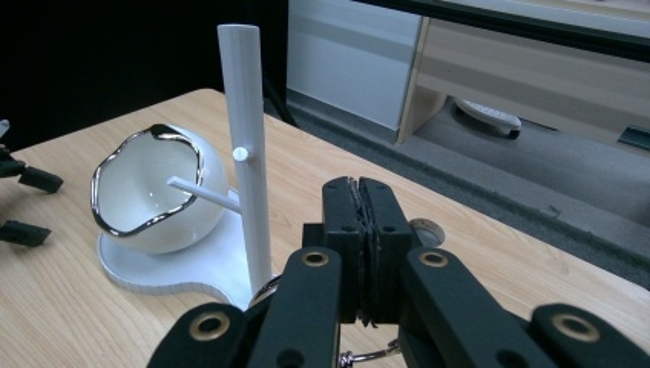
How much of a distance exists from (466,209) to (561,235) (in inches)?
42.91

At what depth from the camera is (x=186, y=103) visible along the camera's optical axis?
655 mm

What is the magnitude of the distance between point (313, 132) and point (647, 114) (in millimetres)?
1295

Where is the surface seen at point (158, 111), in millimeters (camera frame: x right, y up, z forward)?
(-313, 137, 626)

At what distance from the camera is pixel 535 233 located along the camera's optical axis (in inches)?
49.80

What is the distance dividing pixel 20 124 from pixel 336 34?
127.5 centimetres

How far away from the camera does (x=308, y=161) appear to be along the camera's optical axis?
526 millimetres

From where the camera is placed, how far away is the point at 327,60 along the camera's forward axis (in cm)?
171.2

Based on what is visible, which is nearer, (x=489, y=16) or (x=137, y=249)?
(x=137, y=249)

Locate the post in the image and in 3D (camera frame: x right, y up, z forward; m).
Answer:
(246, 138), at (-0.045, 0.026, 0.193)

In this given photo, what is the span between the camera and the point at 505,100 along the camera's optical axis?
132.2 centimetres

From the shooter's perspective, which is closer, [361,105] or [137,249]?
[137,249]

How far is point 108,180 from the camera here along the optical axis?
34.5cm

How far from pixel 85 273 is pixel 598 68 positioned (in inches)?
57.65

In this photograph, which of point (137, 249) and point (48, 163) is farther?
point (48, 163)

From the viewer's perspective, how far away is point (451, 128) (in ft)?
6.111

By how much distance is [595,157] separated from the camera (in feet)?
5.654

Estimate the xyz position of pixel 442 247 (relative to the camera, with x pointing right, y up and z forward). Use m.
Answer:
(0.143, -0.078, 0.403)
